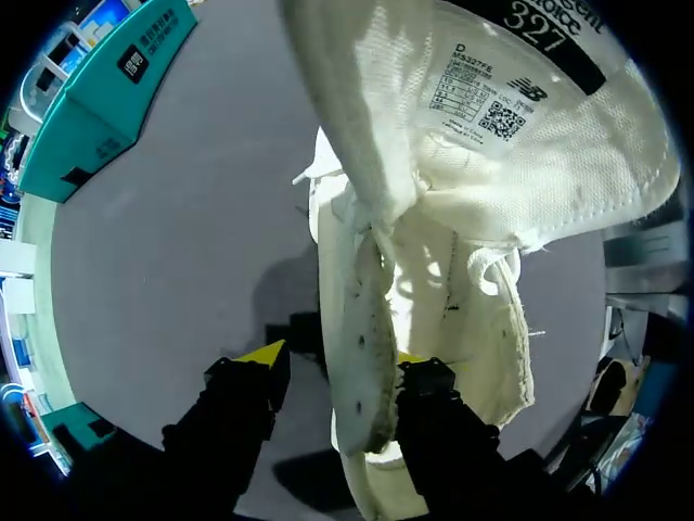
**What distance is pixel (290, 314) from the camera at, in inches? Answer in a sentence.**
The depth of pixel (290, 314) is 6.2 in.

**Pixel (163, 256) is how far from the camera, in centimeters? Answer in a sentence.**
Seen from the camera, pixel (163, 256) lies at a depth of 16.2 cm.

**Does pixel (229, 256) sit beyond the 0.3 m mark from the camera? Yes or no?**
no

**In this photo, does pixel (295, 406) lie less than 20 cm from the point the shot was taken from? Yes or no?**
yes

